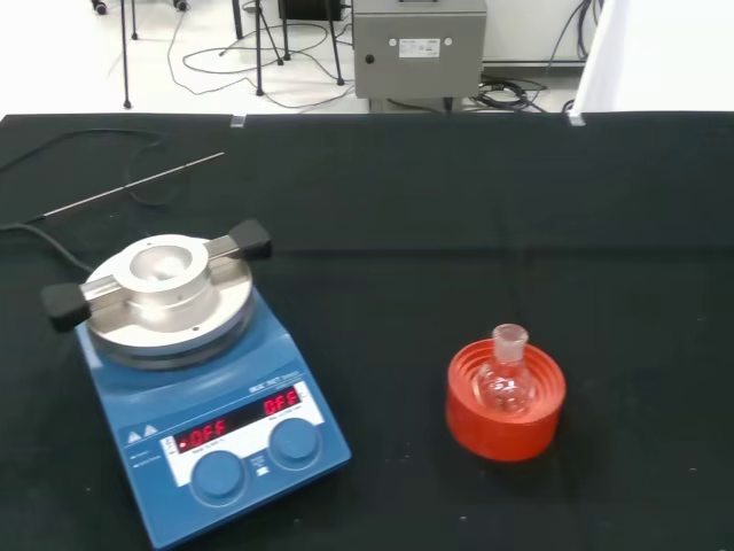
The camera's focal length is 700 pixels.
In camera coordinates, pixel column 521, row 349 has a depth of 56.5cm.
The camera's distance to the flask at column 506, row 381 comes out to 57.7cm.
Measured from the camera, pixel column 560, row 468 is 57.6cm away.
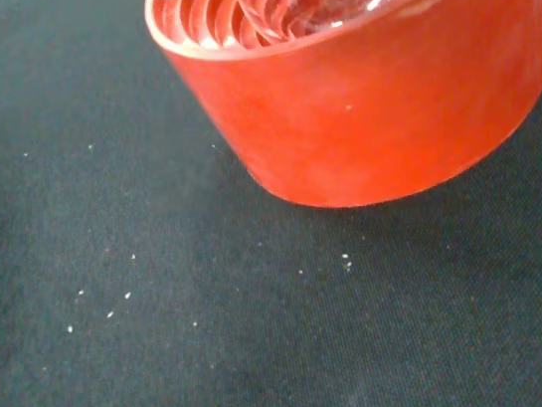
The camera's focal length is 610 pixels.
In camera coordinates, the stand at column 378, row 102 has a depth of 12.6cm.
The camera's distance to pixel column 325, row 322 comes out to 13.4cm.
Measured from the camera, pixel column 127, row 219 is 18.6cm away.
